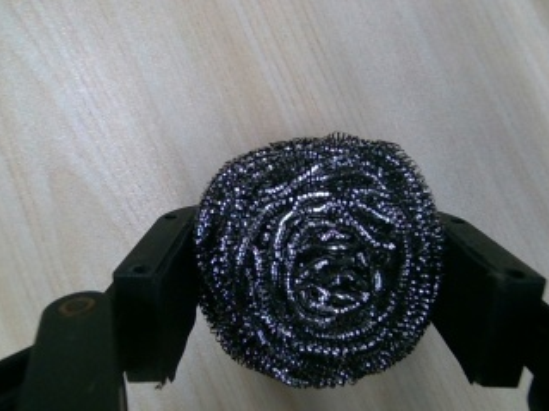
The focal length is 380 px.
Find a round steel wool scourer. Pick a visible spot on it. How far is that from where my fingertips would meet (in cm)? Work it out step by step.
Where the fingertips would meet: pixel (300, 226), depth ≈ 11.2 cm
Round steel wool scourer: pixel (319, 238), depth ≈ 6.5 cm
Forward = object depth - fingertip depth = 6.5 - 11.2 = -4.7 cm
Right of the fingertips ≈ -0.1 cm
Down from the fingertips ≈ -0.1 cm
Distance = √(forward² + right² + down²) = √((-4.7)² + (-0.1)² + (-0.1)²) = 4.7 cm
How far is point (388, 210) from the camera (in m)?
0.066
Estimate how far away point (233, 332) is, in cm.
6.9
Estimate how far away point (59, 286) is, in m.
0.118
